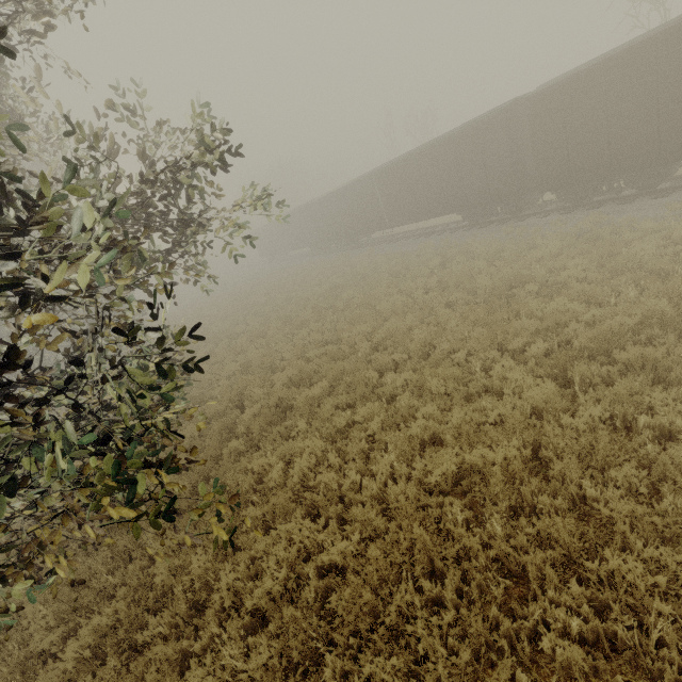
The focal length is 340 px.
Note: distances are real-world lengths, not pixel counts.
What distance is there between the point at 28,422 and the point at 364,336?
9672 millimetres

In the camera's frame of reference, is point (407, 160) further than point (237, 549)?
Yes

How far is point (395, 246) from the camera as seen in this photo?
77.2 feet

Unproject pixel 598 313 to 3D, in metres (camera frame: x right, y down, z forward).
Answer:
(5.61, -0.59, 7.43)

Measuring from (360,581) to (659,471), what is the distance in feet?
13.2

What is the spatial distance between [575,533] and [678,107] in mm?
13434

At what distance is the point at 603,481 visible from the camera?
444cm

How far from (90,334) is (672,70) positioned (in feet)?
51.9

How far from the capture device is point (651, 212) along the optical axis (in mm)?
11383

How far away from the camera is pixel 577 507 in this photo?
174 inches

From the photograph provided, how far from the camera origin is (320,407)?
29.2 feet

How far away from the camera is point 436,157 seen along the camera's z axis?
17.6 m

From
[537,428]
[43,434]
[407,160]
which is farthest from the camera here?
[407,160]

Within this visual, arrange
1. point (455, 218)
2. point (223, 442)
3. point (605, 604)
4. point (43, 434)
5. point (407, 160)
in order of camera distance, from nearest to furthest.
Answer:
point (43, 434) → point (605, 604) → point (223, 442) → point (407, 160) → point (455, 218)

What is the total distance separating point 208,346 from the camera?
17984 millimetres

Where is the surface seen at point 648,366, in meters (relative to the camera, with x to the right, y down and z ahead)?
(5.13, 0.42, 5.70)

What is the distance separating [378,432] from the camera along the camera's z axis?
22.7 ft

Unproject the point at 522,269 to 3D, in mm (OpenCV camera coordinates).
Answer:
(6410, -2538, 12031)

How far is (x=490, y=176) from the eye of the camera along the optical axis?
15844 millimetres

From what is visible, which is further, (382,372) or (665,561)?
(382,372)

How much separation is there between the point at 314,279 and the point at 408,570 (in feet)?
70.2

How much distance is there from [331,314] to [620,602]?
497 inches

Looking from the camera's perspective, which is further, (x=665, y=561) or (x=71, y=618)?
(x=71, y=618)
